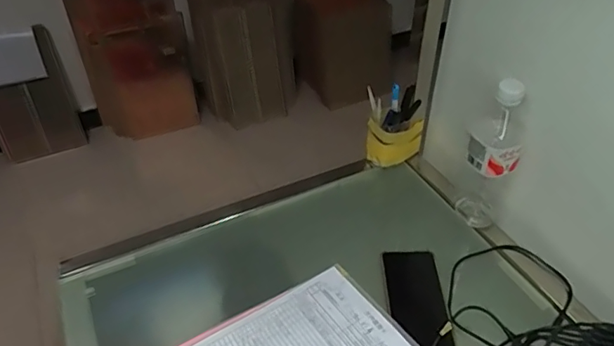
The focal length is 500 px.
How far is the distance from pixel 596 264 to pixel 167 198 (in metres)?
1.92

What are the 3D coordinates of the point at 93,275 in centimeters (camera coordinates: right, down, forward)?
(-29.9, 14.3, 70.2)

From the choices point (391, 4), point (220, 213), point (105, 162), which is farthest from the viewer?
point (391, 4)

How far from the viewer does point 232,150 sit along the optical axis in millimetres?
2230

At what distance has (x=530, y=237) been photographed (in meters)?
0.76

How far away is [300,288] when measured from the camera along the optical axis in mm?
679

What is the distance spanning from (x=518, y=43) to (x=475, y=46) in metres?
0.06

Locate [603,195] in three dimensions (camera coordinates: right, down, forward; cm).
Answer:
(43.7, 3.3, 74.1)

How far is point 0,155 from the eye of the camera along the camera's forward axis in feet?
6.65

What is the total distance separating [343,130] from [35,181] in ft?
4.30

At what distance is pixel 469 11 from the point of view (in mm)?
746

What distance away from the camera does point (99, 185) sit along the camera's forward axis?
2.23m

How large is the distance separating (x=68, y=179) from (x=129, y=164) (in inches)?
10.07

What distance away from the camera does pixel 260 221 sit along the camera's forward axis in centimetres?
79.8

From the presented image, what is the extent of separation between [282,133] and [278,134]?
19 mm

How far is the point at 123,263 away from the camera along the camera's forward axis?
0.72 m

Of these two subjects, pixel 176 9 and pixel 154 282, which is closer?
pixel 154 282

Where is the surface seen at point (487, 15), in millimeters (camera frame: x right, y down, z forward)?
(269, -235, 748)

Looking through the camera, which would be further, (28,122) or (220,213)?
(28,122)

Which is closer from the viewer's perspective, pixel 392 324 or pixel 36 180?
pixel 392 324

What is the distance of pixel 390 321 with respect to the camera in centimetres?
62.3

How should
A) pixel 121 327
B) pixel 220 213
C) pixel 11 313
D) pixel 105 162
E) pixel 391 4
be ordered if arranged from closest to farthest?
pixel 121 327 → pixel 220 213 → pixel 11 313 → pixel 105 162 → pixel 391 4

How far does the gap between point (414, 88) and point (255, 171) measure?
1.53 m
